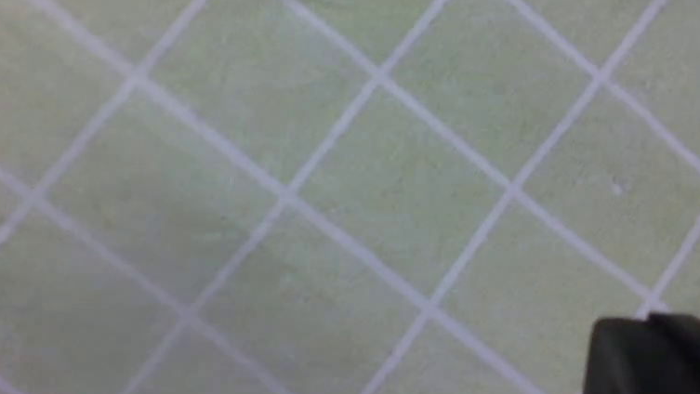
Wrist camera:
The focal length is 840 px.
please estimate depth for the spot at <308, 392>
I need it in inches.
Approx. 8.7 in
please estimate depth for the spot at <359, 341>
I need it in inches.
Approx. 8.8 in
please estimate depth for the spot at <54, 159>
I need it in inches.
Approx. 8.1 in
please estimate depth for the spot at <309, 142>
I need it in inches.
Approx. 8.6 in
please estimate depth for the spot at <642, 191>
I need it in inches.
Approx. 9.4 in
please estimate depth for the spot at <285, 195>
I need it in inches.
Approx. 8.6 in
